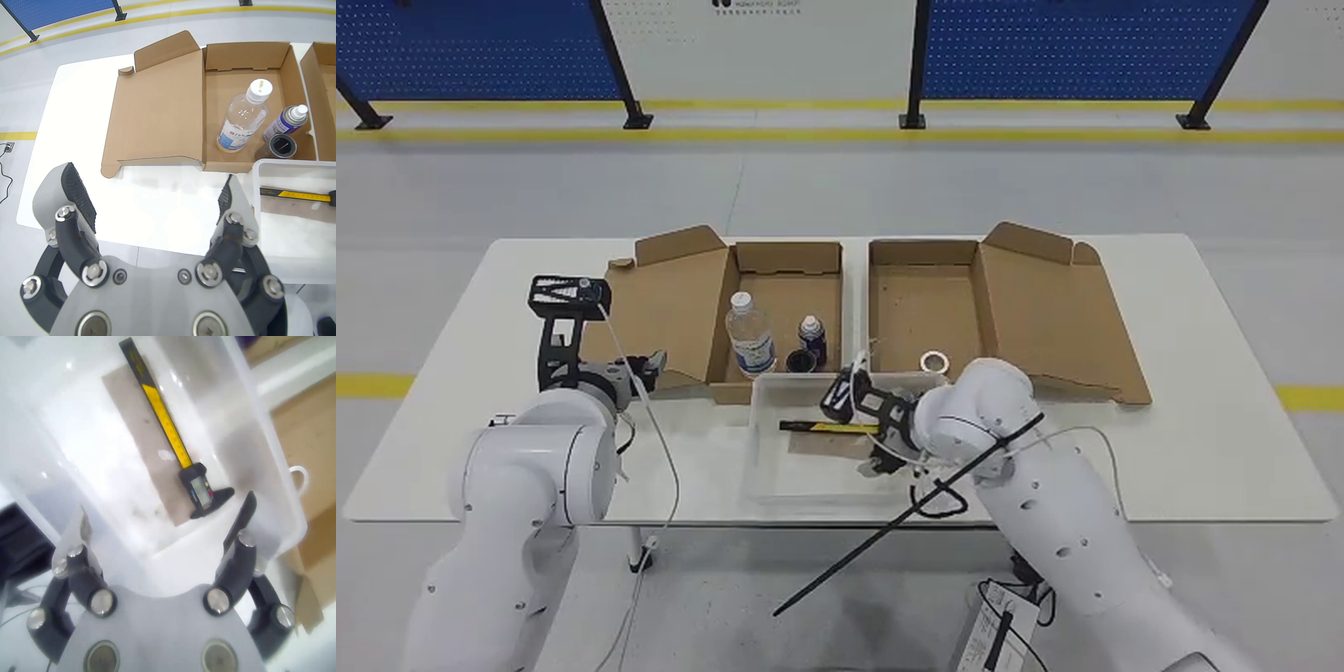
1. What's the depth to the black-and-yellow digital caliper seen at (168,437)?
18.8 cm
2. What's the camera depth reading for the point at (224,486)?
22.3 cm
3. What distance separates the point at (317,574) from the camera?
20.8 cm
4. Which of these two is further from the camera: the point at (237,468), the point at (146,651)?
The point at (237,468)
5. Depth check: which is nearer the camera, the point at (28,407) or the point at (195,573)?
The point at (28,407)
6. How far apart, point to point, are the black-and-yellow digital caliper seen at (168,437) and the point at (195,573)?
22.1 cm
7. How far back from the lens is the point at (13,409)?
16.6 cm
